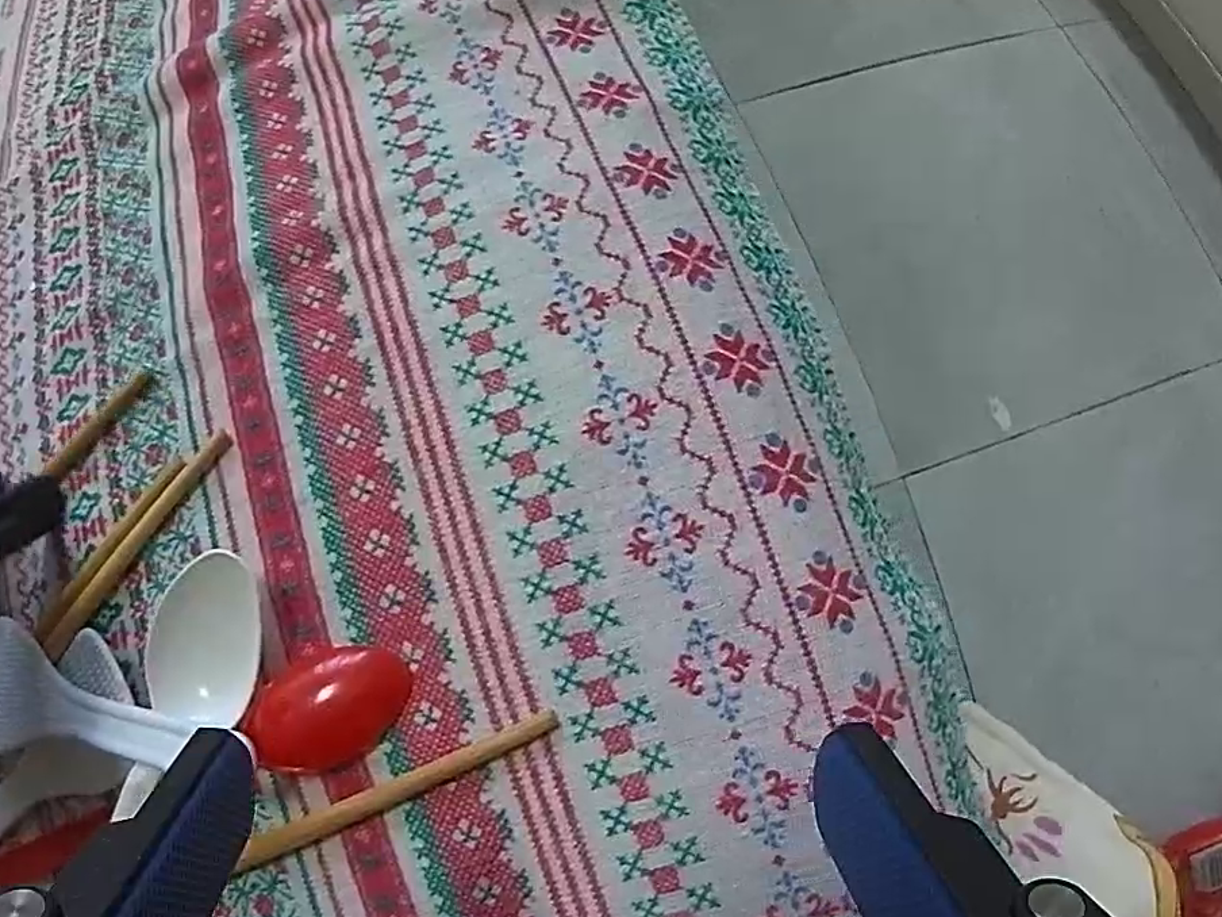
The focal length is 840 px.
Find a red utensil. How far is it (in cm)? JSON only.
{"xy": [326, 713], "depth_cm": 19.5}
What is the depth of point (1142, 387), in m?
0.445
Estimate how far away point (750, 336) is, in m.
0.194
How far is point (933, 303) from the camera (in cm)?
49.4
